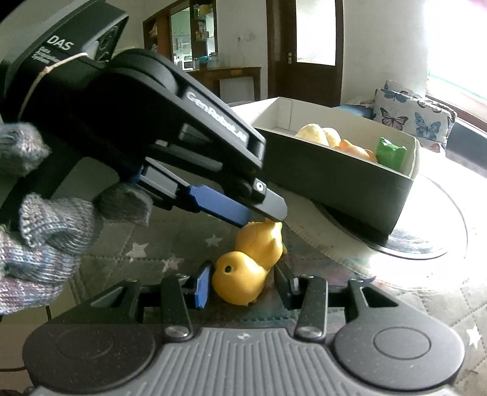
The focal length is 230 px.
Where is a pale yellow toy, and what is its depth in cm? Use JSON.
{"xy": [237, 279], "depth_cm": 12.2}
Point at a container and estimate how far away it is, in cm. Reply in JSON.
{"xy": [367, 191], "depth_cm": 20.0}
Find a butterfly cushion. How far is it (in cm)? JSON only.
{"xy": [418, 117], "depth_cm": 108.7}
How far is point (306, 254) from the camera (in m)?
0.192
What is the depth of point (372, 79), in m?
1.449
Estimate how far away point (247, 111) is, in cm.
36.2
